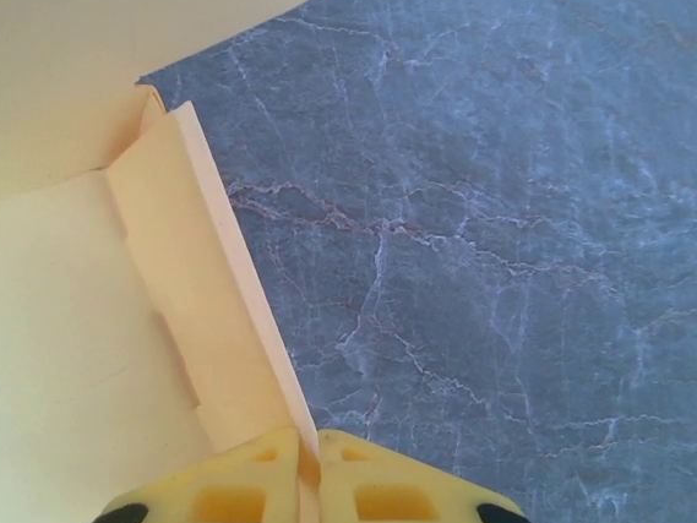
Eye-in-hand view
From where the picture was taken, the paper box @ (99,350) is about 11.4 centimeters away.
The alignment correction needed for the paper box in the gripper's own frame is 5.1 centimeters left and 0.6 centimeters up.
